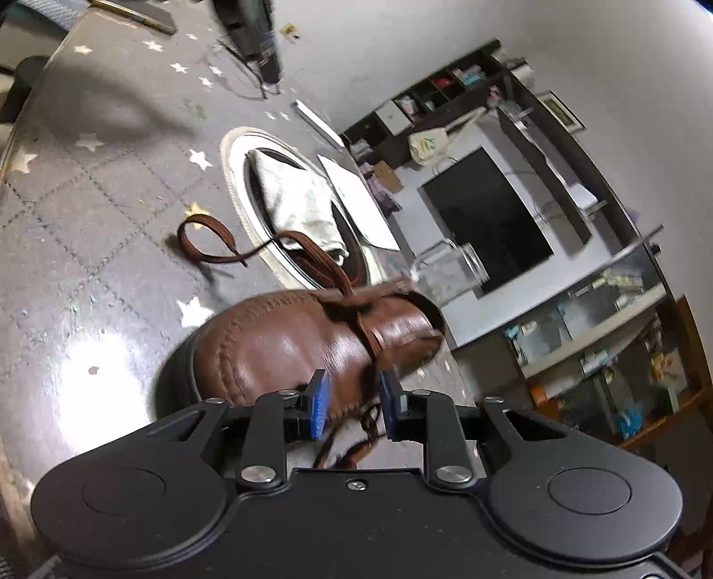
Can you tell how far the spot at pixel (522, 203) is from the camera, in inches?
85.2 inches
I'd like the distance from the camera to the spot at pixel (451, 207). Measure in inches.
95.6 inches
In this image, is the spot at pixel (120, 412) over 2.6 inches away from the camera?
yes
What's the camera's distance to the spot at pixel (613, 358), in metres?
1.740 metres
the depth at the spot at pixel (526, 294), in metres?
2.153 metres
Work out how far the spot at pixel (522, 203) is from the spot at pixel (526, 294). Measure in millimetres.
673 millimetres
